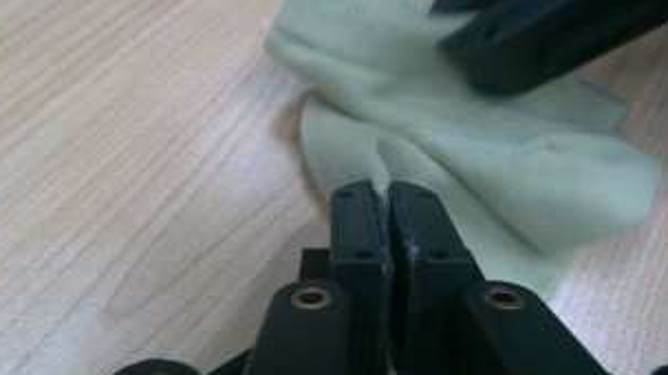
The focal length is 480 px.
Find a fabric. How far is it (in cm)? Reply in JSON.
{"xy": [541, 184], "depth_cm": 11.2}
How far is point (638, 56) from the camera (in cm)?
15.2
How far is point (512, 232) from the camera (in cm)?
10.5
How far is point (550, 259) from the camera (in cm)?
10.8
